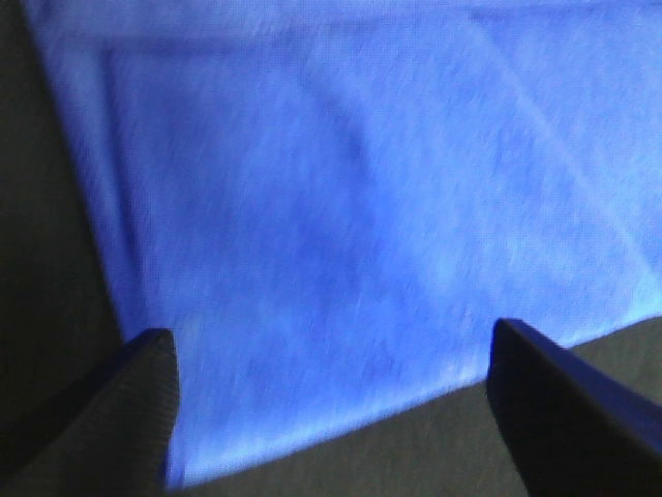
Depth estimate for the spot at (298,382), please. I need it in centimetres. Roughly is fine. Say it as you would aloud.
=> nineteen centimetres
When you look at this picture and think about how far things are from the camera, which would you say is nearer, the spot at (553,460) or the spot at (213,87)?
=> the spot at (553,460)
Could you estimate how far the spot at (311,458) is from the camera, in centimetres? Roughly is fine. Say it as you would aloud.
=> twenty centimetres
